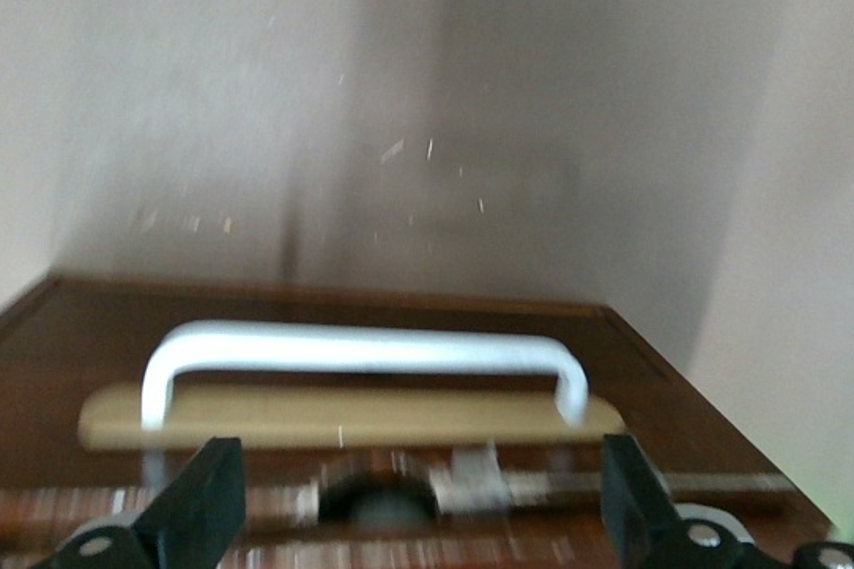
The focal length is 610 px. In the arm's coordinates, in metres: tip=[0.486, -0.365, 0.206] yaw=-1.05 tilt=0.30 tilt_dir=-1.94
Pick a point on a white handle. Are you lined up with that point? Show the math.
White handle: pixel (363, 355)
Where the gripper would land: (396, 330)
Error right in the picture ≈ -0.013 m
Error up in the picture ≈ -0.006 m
Picture right, in the arm's axes = (cos(yaw), sin(yaw)) = (cos(-1.05), sin(-1.05)) = (0.498, -0.867)
Picture up, in the arm's axes = (-sin(yaw), cos(yaw)) = (0.867, 0.498)
Move = error right × picture right + error up × picture up = -0.013 × (0.498, -0.867) + (-0.006) × (0.867, 0.498) = (-0.012, 0.008) m
Target = tip + move = (0.486, -0.365) + (-0.012, 0.008) = (0.474, -0.357) m
Length of the move = √((-0.012)² + 0.008²) = 0.014 m
Lined up (within 0.02 m)? 0.014 < 0.02, so yes
